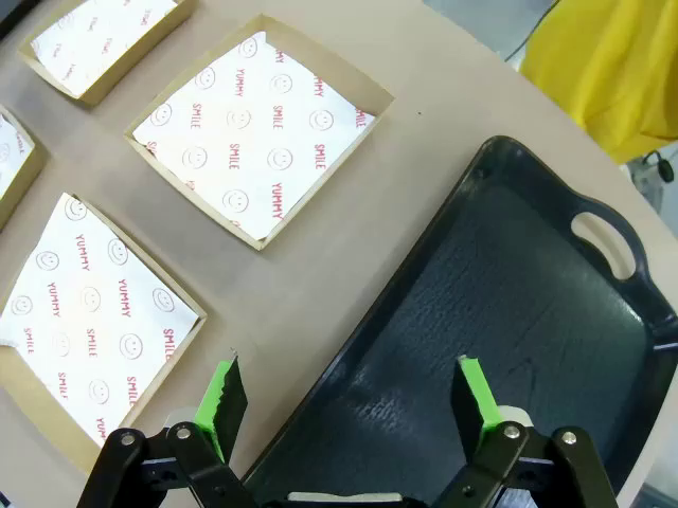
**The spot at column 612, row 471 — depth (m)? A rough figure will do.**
0.24 meters

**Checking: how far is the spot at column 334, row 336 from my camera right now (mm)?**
250 millimeters

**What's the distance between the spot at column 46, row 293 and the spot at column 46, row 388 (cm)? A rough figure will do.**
7 centimeters

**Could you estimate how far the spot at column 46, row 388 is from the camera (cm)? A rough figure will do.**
21 centimeters

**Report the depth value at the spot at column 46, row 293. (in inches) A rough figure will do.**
8 inches

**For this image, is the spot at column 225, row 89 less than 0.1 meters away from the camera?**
no

